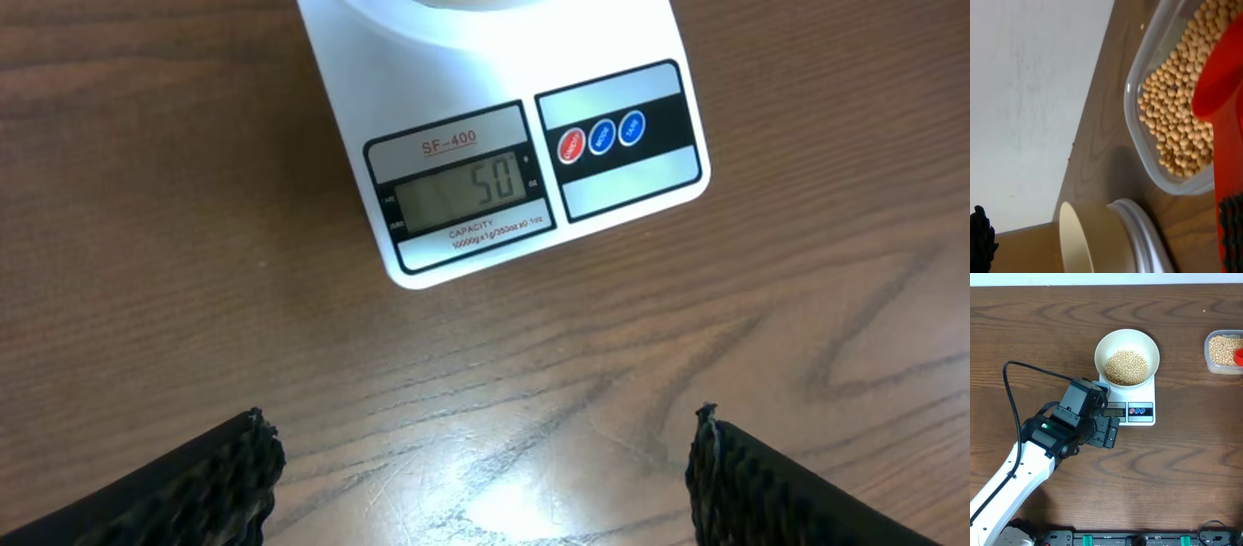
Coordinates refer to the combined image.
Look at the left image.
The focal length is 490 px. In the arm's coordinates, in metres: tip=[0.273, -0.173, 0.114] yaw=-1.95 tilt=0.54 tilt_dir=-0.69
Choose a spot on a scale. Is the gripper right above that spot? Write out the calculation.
Scale: at (500, 167)
Where the gripper would land: (436, 366)
Error right in the image ≈ 0.023 m
Error up in the image ≈ 0.083 m
Image right, in the arm's axes = (cos(yaw), sin(yaw)) = (cos(-1.95), sin(-1.95)) = (-0.370, -0.929)
Image up, in the arm's axes = (-sin(yaw), cos(yaw)) = (0.929, -0.370)
Move = error right × image right + error up × image up = 0.023 × (-0.370, -0.929) + 0.083 × (0.929, -0.370) = (0.069, -0.052) m
Target = tip + move = (0.273, -0.173) + (0.069, -0.052) = (0.342, -0.225) m
Length of the move = √(0.069² + (-0.052)²) = 0.086 m
Lined up (within 0.02 m)? 0.086 ≥ 0.02, so no
